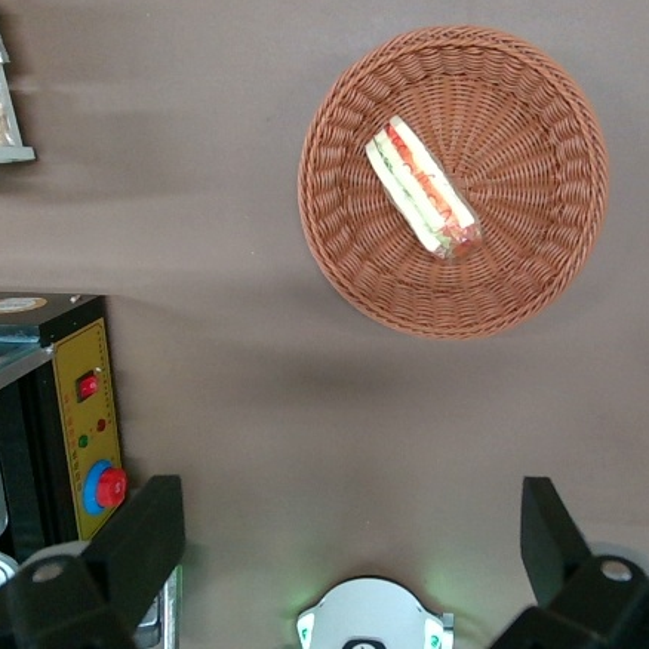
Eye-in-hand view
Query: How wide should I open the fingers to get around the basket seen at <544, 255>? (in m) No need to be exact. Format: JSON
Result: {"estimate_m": 0.29}
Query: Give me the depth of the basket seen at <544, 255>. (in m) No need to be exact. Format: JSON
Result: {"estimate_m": 0.59}
